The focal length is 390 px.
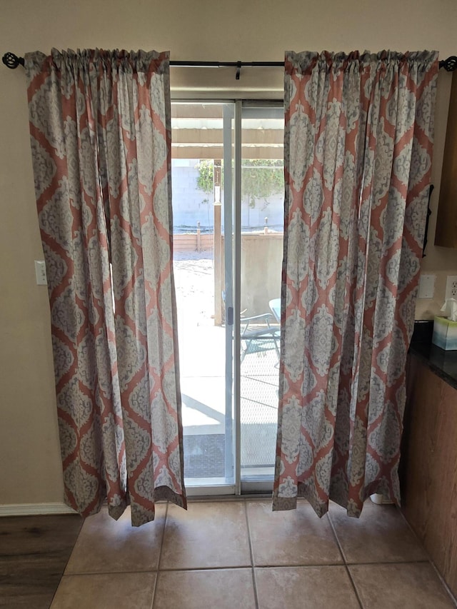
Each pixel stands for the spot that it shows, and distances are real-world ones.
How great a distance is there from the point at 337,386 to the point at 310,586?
84cm

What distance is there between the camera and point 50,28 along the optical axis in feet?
5.34

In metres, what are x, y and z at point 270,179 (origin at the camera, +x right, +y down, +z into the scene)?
(0.20, -0.59, 1.86)

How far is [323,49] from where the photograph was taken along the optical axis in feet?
5.53

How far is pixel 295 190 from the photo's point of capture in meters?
1.66

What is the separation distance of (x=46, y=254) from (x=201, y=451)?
4.26 feet

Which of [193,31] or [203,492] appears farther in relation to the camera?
[203,492]

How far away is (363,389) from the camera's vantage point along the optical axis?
1.79m

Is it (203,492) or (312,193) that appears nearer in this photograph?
(312,193)

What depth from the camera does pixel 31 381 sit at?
1934 millimetres

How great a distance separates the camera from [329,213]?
65.8 inches

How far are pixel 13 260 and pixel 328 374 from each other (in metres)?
1.54

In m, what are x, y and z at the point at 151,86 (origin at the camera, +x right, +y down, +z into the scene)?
(-0.31, -0.88, 1.57)

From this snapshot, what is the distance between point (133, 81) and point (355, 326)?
4.58ft

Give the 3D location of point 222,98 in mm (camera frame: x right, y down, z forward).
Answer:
(-27, -924, 1765)

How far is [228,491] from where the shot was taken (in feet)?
7.07

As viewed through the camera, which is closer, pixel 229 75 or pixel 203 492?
pixel 229 75

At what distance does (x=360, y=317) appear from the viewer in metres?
1.77

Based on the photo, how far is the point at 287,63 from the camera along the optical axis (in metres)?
1.56

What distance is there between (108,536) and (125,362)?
0.90 meters

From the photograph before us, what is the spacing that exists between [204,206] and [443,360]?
1295 millimetres
